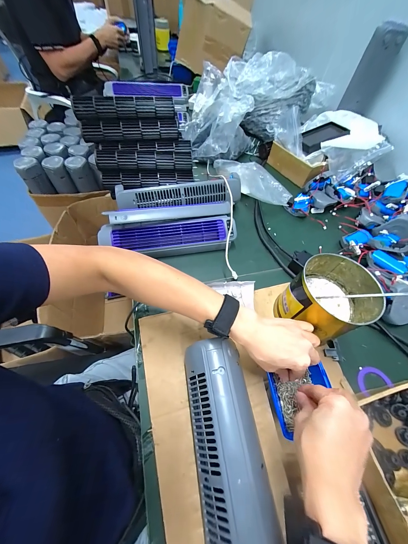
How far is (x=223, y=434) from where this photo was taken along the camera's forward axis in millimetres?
245

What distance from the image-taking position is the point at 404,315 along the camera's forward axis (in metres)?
0.403

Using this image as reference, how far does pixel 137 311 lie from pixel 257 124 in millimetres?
730

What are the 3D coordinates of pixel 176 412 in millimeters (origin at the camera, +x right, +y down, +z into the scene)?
(-41, 213, 317)

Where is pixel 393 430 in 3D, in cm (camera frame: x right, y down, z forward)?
(28.5, 23.8, 31.4)

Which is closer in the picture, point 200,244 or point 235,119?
point 200,244

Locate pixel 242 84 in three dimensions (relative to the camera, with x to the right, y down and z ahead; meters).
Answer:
(0.111, -0.545, 0.607)

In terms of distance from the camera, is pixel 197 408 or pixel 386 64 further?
pixel 386 64

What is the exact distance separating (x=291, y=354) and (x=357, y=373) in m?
0.193

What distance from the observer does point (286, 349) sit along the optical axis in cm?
27.3

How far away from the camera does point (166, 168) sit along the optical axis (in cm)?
50.6

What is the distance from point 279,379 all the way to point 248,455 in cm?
12.7

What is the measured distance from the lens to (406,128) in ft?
2.210

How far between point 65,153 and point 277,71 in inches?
31.46

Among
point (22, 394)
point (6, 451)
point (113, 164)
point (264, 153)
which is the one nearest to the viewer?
point (6, 451)

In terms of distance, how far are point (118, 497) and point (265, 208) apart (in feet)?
2.110

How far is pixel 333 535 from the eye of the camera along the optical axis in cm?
16.4

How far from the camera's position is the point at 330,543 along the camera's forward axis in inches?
6.31

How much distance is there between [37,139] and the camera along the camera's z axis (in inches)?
31.86

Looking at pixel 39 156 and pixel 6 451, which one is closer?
pixel 6 451

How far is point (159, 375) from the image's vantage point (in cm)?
34.2

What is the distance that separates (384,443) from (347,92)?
91.4 cm

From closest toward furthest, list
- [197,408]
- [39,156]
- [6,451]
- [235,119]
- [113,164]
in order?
[6,451], [197,408], [113,164], [235,119], [39,156]
